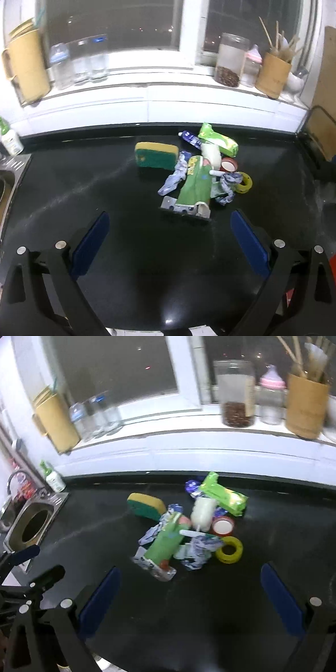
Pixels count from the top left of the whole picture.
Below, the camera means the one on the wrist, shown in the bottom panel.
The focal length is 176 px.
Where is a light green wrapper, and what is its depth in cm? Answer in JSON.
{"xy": [224, 496], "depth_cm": 41.2}
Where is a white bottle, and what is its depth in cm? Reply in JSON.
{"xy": [204, 512], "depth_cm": 40.0}
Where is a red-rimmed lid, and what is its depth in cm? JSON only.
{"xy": [222, 526], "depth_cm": 39.8}
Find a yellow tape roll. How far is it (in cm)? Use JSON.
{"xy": [229, 550], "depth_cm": 36.9}
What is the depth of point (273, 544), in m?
0.359
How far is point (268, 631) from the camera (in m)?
0.253
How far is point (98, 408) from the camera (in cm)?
43.5
